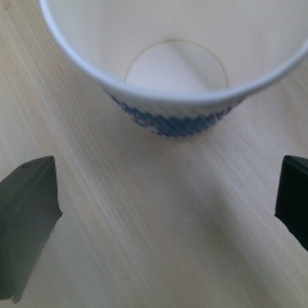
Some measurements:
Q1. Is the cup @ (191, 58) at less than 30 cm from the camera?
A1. Yes.

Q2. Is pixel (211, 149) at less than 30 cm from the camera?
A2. Yes.

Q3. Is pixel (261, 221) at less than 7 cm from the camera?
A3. No.

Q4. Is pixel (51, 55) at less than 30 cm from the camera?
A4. Yes.

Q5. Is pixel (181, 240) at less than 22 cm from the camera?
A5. Yes.

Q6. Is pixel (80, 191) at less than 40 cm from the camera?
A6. Yes.

